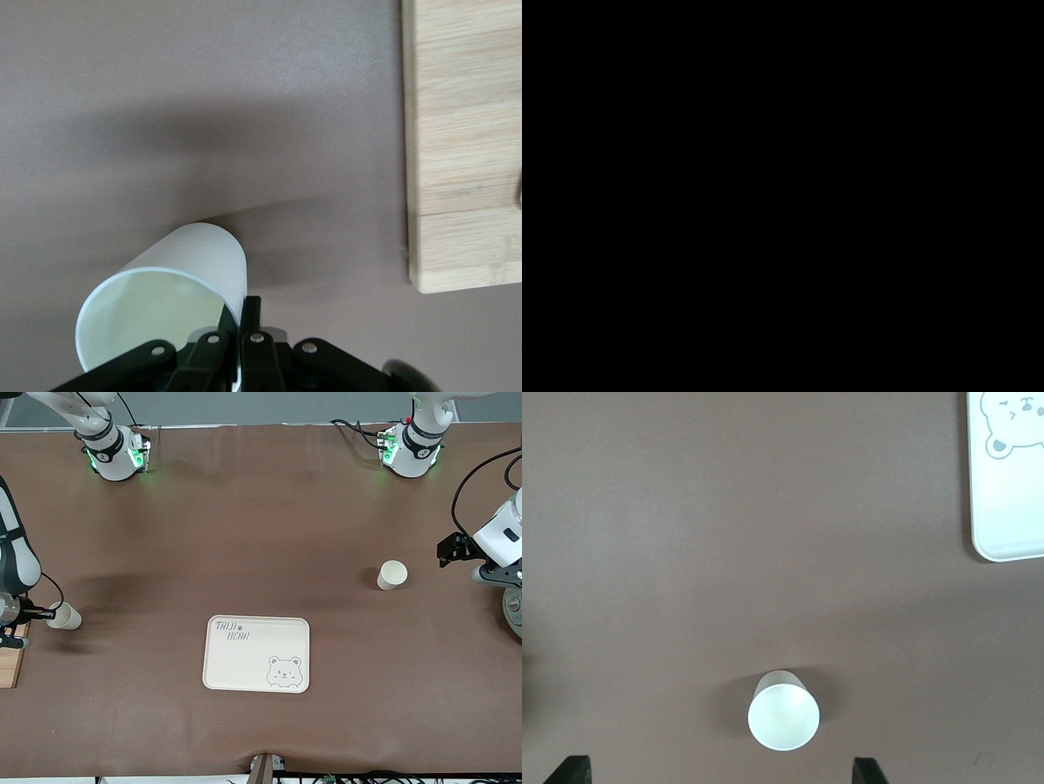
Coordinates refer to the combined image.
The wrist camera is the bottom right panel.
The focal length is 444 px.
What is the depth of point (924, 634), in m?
0.542
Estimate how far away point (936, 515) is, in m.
0.516
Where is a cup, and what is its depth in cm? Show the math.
Location: (783, 713)
Edges: (755, 687), (810, 741)
Span in pixels = sqrt((810 - 755)^2 + (741 - 687)^2) = 77 px
True span: about 8.0 cm
Distance from the camera = focal length * true span / span in pixels = 444 * 8.0 / 77 = 46.1 cm
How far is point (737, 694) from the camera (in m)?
0.560
